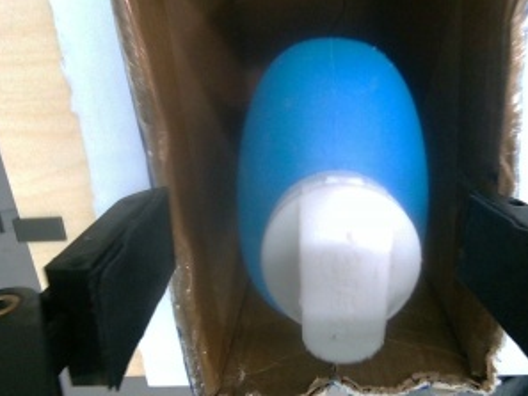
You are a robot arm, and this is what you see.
[INFO] the white cap width, estimated: 3.0 cm.
[INFO] farther from camera (the white cap vs the box): The box.
[INFO] width (the bottle): 4.3 cm.
